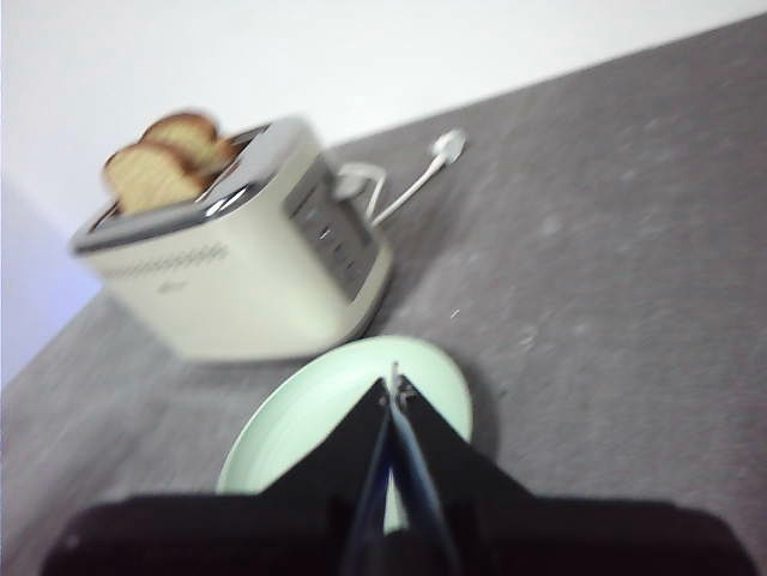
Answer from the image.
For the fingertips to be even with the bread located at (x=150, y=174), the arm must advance 340 mm.
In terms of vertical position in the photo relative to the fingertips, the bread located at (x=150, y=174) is further up.
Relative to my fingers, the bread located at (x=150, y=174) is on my left.
